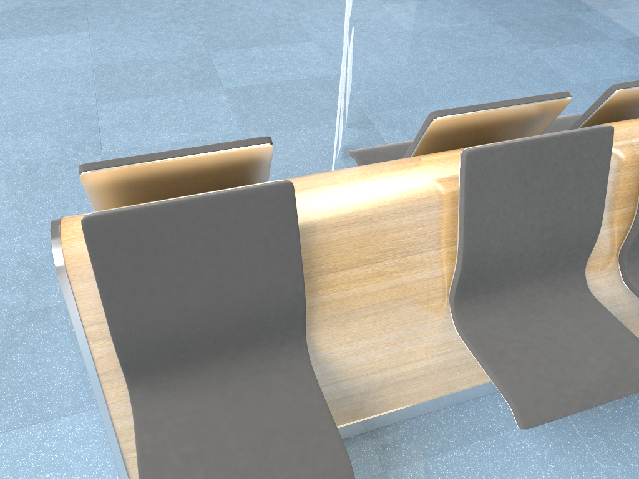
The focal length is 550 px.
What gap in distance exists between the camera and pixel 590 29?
4275 mm

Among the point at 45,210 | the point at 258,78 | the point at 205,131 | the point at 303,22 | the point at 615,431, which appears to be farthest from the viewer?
the point at 303,22

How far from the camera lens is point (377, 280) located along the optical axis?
1.61 metres

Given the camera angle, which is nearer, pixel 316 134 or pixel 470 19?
pixel 316 134

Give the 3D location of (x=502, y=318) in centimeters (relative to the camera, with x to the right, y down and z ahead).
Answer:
(57, 25, 172)

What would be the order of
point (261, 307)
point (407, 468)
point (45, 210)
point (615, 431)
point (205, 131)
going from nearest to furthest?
point (261, 307) → point (407, 468) → point (615, 431) → point (45, 210) → point (205, 131)

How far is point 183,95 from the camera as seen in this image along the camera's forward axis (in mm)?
3306

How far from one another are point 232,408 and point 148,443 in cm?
22

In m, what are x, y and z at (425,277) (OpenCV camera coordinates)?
(0.32, 0.12, 1.66)

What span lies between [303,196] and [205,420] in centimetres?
64

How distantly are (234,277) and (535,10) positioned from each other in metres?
4.15

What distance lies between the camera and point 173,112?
3166mm

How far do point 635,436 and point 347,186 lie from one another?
1.33 meters

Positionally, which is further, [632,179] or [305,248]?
[632,179]

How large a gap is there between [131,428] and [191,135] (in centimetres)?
185

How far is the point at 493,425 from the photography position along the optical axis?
6.15 feet

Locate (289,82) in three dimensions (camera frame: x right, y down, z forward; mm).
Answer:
(-186, -984, 3469)

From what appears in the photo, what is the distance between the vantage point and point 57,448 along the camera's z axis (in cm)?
175

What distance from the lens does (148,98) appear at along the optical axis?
10.7 feet

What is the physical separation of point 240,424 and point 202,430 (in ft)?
0.32

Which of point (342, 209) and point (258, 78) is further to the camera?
point (258, 78)

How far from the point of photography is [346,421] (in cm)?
179

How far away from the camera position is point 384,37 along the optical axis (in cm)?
399
